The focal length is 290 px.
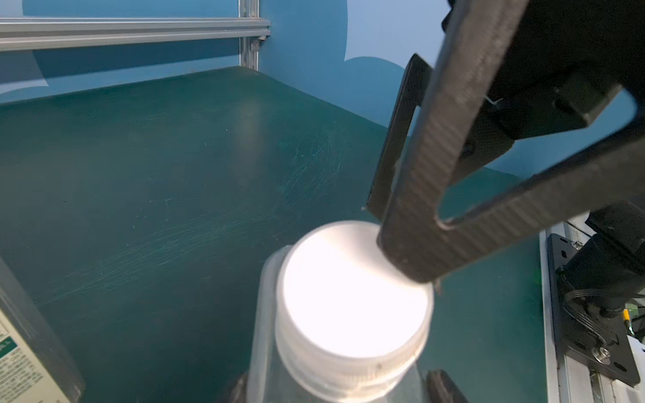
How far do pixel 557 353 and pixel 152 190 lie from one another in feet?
1.422

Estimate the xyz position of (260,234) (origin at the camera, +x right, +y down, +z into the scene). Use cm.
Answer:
(-6.2, 3.3, 30.6)

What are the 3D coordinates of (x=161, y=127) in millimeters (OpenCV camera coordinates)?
(-222, -96, 433)

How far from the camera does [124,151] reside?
14.77 inches

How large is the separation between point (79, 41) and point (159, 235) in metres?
0.334

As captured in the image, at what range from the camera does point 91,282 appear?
0.239 m

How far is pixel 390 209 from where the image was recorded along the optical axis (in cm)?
6.5

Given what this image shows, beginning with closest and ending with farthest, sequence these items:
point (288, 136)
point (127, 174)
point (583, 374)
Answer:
point (583, 374), point (127, 174), point (288, 136)

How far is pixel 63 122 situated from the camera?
1.328ft

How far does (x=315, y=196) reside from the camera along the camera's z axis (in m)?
0.368

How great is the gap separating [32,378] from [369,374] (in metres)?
0.171

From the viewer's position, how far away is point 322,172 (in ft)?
1.354

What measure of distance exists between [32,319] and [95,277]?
0.111m

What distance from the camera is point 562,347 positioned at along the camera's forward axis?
25.3 centimetres

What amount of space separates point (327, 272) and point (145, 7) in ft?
2.067

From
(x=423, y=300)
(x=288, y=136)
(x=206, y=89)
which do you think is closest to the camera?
(x=423, y=300)

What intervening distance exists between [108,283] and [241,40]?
1.963 ft

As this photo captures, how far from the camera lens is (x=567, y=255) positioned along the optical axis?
353 mm

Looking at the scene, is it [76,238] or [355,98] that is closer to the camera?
[76,238]

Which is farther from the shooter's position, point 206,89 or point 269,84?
point 269,84

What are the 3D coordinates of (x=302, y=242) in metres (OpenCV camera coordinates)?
(-0.005, 0.011, 0.081)

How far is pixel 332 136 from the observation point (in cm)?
50.4

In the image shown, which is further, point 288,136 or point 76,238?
point 288,136
